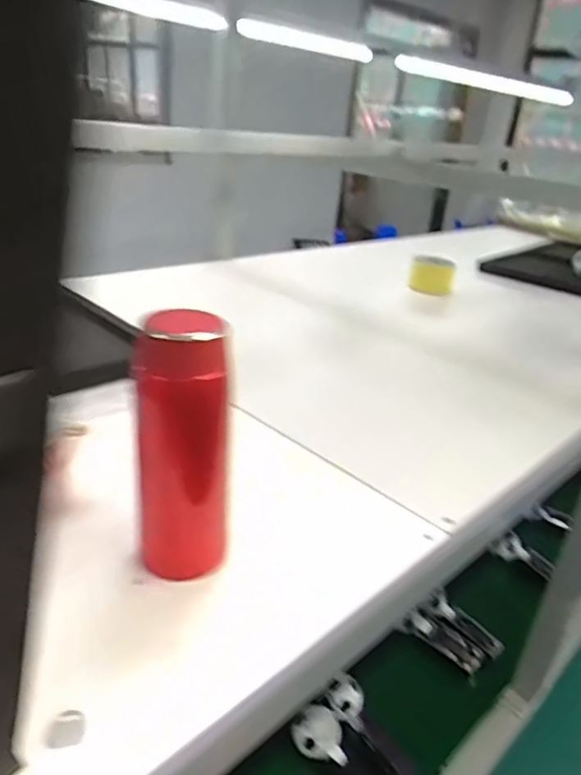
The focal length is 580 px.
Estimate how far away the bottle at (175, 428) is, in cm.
38.5
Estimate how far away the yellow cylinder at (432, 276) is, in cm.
112.0
